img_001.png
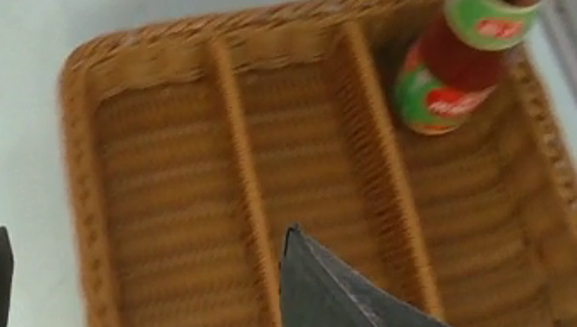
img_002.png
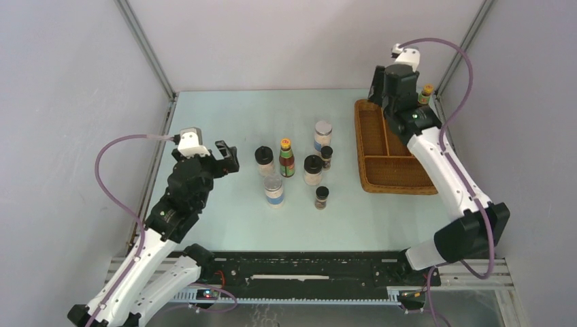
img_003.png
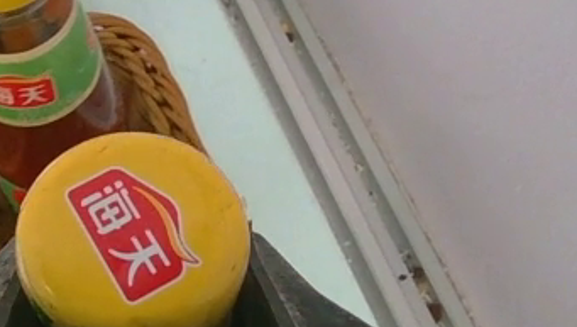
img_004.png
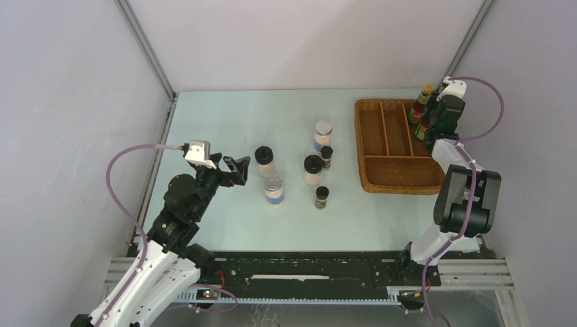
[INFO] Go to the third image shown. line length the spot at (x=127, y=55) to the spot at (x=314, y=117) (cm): 13
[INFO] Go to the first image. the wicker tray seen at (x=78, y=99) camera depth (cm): 44
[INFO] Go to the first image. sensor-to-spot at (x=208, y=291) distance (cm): 46
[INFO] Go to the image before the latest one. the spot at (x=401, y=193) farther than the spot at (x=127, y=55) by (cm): 11
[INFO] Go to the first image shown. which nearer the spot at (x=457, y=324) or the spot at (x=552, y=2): spot at (x=457, y=324)
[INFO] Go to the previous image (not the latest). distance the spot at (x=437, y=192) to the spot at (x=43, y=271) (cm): 32
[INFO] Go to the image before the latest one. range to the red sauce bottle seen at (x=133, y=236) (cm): 10
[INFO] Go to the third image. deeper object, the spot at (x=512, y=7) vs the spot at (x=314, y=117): spot at (x=314, y=117)
